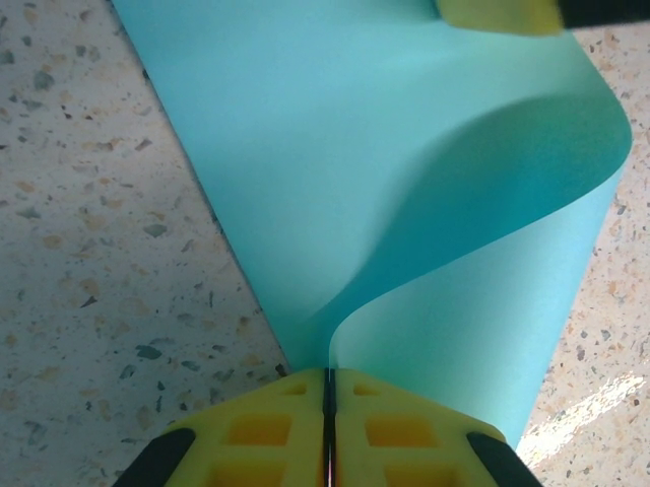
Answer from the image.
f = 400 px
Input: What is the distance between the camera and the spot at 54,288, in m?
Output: 0.080 m
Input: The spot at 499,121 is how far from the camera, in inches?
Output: 3.9 in
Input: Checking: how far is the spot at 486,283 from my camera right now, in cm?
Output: 10.1 cm
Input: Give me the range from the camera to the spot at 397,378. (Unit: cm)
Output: 9.7 cm
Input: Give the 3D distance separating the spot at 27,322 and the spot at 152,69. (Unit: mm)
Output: 57 mm
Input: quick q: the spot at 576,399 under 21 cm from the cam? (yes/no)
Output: yes
